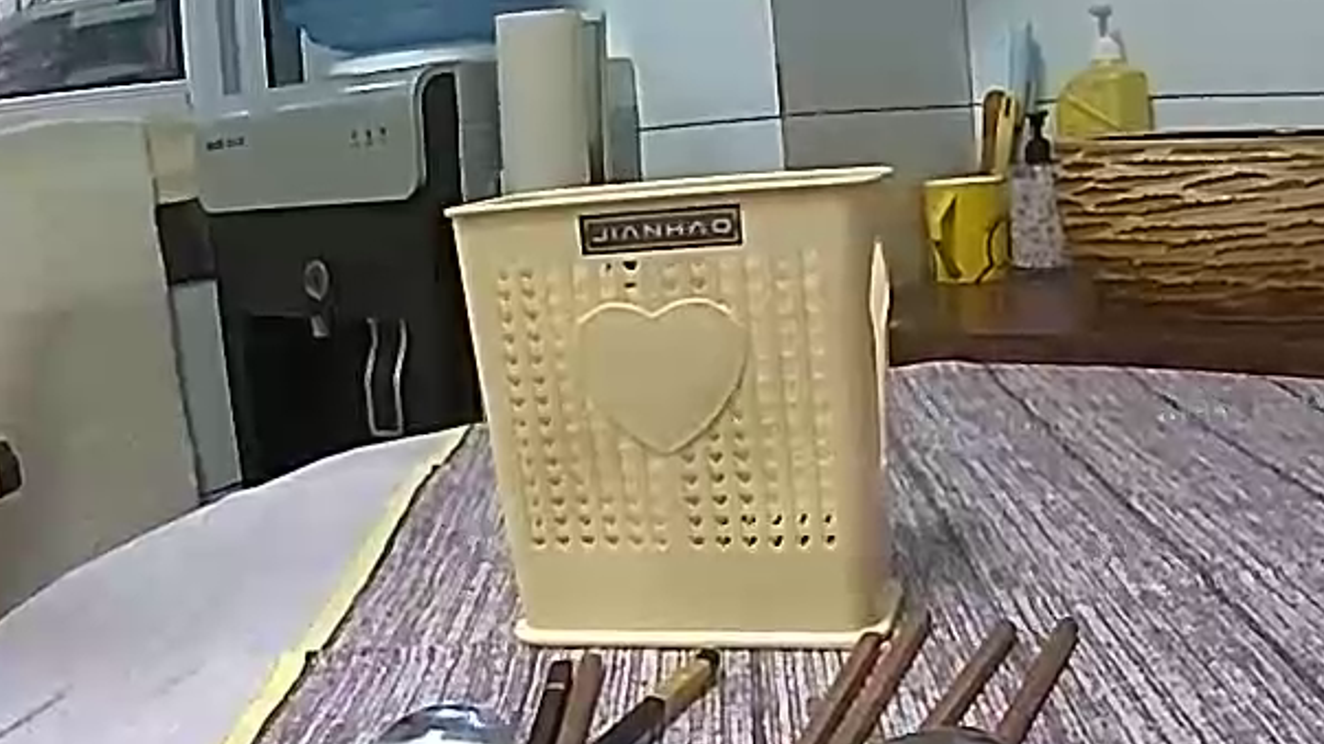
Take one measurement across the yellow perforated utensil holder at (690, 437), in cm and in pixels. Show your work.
True span: about 13.1 cm
Edges: (491, 429), (881, 403)
Apparent span = sqrt((881 - 491)^2 + (429 - 403)^2) = 391 px
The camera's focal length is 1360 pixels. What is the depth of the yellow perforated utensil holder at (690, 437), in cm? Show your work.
Depth = focal length * true span / apparent span = 1360 * 13.1 / 391 = 45.6 cm
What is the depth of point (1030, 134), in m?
1.354
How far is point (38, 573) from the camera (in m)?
1.056
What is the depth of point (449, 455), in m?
0.738
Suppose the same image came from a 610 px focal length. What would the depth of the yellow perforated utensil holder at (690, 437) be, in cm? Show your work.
Depth = focal length * true span / apparent span = 610 * 13.1 / 391 = 20.4 cm
